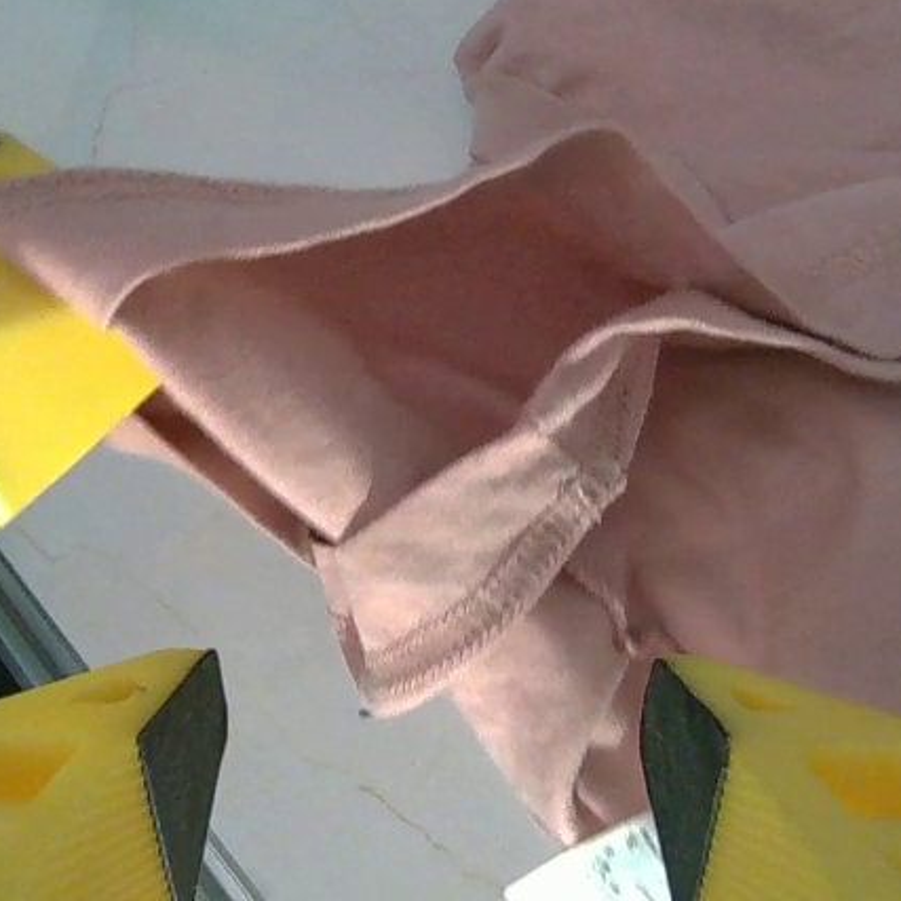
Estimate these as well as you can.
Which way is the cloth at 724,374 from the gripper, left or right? right
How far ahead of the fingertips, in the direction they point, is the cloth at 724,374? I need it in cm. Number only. 10.1
